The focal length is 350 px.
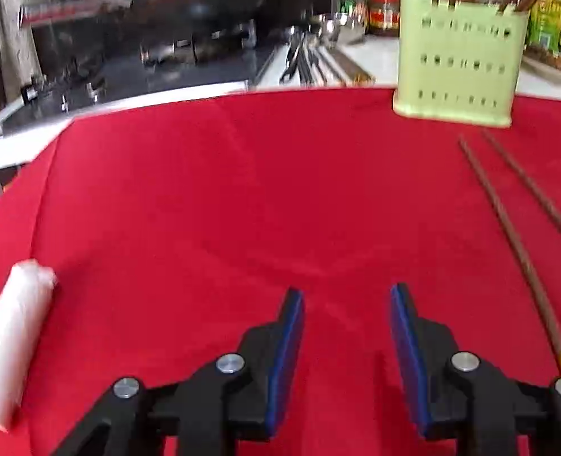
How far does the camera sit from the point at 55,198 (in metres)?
0.312

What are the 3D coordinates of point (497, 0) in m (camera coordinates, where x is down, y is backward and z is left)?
(-0.578, -0.610, -0.518)

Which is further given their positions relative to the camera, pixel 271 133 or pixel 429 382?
pixel 271 133

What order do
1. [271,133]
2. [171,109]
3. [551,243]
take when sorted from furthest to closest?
[171,109], [271,133], [551,243]

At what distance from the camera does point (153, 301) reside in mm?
203

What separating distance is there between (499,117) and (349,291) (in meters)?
0.286

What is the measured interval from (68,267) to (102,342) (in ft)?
0.277

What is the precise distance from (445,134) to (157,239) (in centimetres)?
28.1

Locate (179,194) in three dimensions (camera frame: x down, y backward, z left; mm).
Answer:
(-27, -283, 85)

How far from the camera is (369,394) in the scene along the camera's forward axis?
0.475 ft

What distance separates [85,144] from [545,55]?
2.653 feet

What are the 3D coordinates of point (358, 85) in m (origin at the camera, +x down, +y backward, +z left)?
(-0.188, -0.425, -0.098)

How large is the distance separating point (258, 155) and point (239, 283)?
147 millimetres

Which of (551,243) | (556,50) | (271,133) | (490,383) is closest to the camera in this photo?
(490,383)

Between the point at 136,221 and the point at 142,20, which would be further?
the point at 142,20

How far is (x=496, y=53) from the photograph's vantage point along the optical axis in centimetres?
27.2

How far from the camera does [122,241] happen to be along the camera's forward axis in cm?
24.8

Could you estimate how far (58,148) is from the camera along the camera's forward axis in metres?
0.412

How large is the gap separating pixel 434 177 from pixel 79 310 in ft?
0.932

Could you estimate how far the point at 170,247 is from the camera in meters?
0.237

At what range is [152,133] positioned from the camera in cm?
38.6

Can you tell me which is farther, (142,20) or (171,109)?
(142,20)

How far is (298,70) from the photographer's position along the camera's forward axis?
51.2 cm
